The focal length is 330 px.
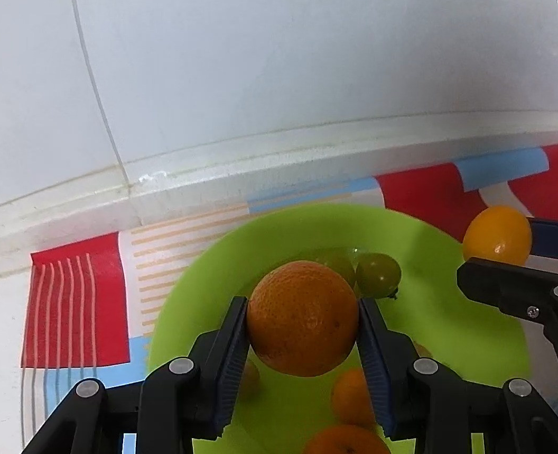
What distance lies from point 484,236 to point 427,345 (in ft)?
0.28

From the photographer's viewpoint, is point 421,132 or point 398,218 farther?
point 421,132

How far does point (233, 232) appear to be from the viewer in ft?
0.70

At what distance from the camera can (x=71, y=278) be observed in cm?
20.3

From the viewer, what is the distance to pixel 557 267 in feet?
0.65

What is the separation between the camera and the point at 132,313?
195mm

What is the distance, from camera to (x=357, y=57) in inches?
7.69

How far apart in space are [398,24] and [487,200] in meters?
0.18

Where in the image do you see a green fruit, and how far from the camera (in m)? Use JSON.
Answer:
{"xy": [377, 274], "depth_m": 0.181}

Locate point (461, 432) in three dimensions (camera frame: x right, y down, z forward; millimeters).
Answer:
(37, 43, 49)

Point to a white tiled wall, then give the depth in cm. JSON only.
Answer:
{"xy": [307, 49], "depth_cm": 18.4}

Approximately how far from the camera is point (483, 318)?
0.17 m

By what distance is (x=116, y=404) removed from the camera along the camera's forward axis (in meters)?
0.07

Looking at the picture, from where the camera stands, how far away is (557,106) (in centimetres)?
27.2

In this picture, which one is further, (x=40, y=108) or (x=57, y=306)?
(x=57, y=306)

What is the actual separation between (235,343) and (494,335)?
0.16m

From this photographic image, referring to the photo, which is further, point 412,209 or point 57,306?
point 412,209

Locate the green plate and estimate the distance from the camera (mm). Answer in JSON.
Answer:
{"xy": [481, 319], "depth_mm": 166}

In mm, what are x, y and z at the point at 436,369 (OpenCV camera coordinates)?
(39, 37, 70)

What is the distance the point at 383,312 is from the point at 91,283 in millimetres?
201
